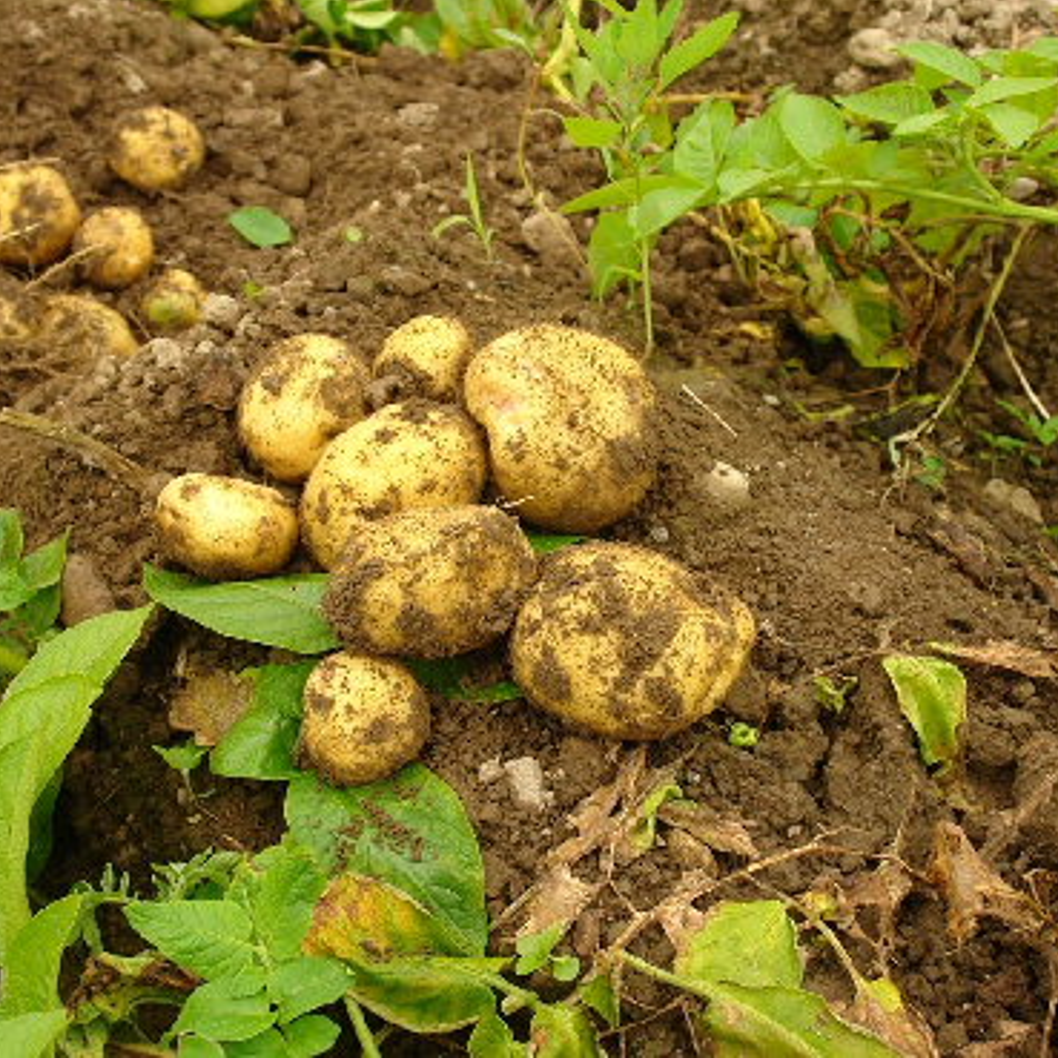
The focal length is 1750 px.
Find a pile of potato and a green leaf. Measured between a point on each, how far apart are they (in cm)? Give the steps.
Pile of potato: at (457, 540), depth: about 54.8 cm
Green leaf: at (250, 609), depth: about 57.4 cm
Difference across the image: about 7.2 cm
Depth difference = 57.4 - 54.8 = 2.6 cm
Distance = sqrt(difference across the image^2 + depth difference^2) = sqrt(7.2^2 + 2.6^2) = 7.7 cm
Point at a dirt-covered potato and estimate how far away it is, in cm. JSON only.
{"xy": [626, 640], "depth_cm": 53.7}
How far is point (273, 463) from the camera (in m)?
0.62
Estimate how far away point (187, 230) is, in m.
0.79
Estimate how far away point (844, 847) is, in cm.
52.7
